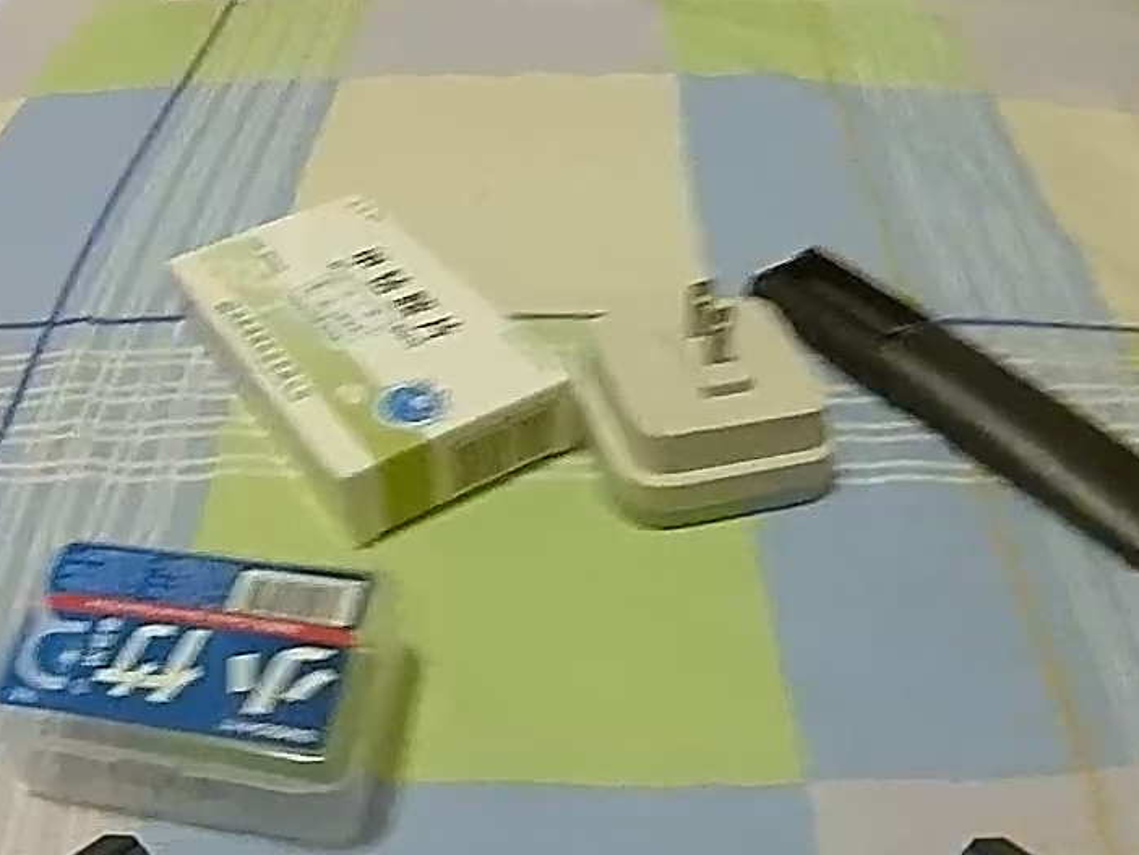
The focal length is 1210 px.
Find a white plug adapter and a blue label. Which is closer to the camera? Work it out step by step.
White plug adapter: at (708, 427), depth ~ 30.3 cm
Blue label: at (205, 695), depth ~ 23.7 cm
Compare the depths: 23.7 < 30.3
Closer: blue label
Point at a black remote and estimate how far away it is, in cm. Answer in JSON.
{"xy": [975, 403], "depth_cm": 33.6}
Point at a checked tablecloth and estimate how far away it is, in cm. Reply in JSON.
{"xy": [586, 784], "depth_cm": 26.2}
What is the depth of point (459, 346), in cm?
32.8
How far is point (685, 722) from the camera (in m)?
0.27
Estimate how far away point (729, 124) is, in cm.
46.4
